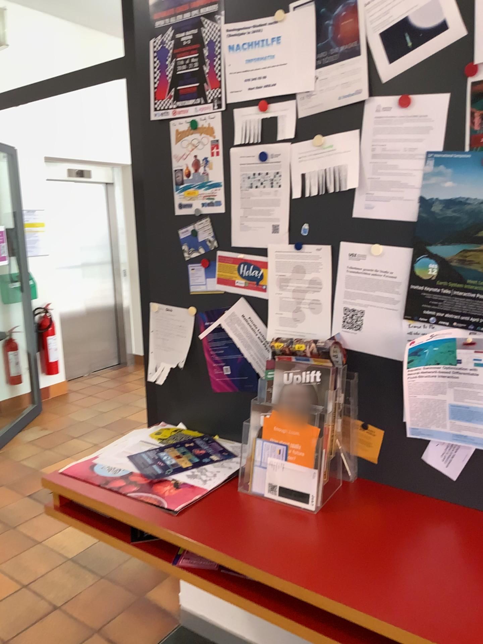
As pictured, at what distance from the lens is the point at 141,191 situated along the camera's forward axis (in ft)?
6.19

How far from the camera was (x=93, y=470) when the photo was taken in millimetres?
1598

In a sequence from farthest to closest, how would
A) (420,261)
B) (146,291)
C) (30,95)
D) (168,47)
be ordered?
(30,95)
(146,291)
(168,47)
(420,261)

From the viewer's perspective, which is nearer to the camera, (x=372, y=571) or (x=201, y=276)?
(x=372, y=571)

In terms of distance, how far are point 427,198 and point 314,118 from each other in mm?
387

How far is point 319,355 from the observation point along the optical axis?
149cm

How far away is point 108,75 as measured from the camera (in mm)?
2482

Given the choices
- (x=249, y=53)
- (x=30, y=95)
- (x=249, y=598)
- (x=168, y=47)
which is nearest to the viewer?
(x=249, y=598)

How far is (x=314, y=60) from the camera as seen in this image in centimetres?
143

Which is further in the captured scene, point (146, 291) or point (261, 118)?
point (146, 291)

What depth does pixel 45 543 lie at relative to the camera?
2.78 m

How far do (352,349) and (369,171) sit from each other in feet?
1.60

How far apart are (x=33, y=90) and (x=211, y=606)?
2.62m

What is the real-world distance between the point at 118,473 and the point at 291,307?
0.71 m

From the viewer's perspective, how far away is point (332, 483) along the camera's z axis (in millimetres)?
1491

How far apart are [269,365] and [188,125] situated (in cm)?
81

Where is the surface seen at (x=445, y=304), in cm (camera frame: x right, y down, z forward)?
(50, -3, 132)

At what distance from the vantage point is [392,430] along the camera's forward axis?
1.47 meters

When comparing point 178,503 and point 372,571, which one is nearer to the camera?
point 372,571

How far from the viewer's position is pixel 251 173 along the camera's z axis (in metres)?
1.61

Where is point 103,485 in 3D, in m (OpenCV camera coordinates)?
(-0.39, 0.48, 1.51)

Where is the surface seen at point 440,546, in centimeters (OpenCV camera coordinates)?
(45, 52, 120)

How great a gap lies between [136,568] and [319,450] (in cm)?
158
